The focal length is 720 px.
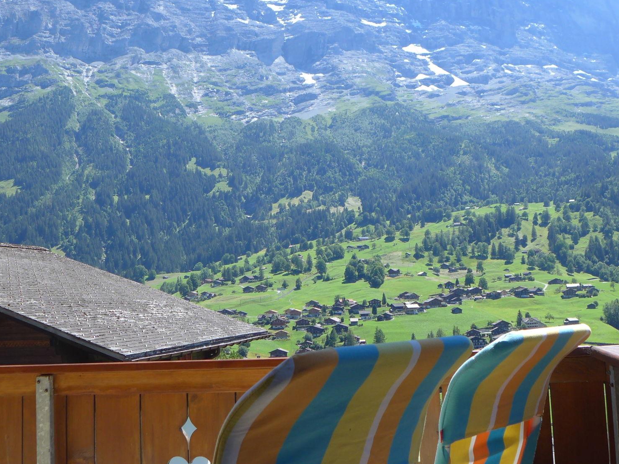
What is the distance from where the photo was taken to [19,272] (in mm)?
14635

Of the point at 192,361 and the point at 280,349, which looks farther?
the point at 280,349

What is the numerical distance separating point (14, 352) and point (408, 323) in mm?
69108

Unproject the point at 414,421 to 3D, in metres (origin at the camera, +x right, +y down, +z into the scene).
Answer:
(0.24, 0.43, 1.64)

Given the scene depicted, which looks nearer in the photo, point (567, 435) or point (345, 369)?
point (345, 369)

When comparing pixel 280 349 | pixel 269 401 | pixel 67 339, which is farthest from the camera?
pixel 280 349

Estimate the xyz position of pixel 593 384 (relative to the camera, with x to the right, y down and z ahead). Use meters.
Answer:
(1.03, 0.55, 2.59)

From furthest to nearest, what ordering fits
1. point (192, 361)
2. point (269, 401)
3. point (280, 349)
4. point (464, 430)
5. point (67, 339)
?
point (280, 349) > point (67, 339) > point (192, 361) > point (464, 430) > point (269, 401)

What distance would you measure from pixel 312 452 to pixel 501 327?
74.7m

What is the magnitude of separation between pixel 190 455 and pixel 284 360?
3.93ft

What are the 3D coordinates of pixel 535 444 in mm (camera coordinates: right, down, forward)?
(710, 669, 2258)

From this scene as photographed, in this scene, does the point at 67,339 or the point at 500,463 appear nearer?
the point at 500,463

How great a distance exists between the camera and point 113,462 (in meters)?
2.38

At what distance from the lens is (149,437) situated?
2.36 metres

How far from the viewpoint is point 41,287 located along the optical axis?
1388 centimetres

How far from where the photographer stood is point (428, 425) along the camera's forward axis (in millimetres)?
2450

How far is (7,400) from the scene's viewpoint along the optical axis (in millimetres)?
2437

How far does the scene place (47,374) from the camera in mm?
2381

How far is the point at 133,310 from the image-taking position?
49.8 ft

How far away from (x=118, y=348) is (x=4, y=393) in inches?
357

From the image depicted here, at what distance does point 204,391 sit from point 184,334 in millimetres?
12387

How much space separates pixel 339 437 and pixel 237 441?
10.8 inches

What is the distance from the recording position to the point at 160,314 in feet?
52.2
